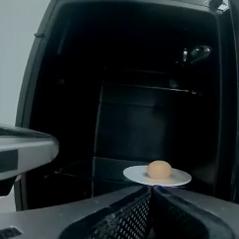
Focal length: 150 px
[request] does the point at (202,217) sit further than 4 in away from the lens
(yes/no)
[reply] No
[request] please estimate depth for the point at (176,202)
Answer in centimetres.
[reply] 7.9 cm
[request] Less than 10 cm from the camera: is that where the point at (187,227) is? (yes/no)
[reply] Yes
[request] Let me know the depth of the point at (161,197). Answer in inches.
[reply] 3.7 in
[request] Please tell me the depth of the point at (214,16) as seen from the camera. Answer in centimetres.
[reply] 22.0 cm
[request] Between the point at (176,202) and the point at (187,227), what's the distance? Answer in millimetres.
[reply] 16 mm
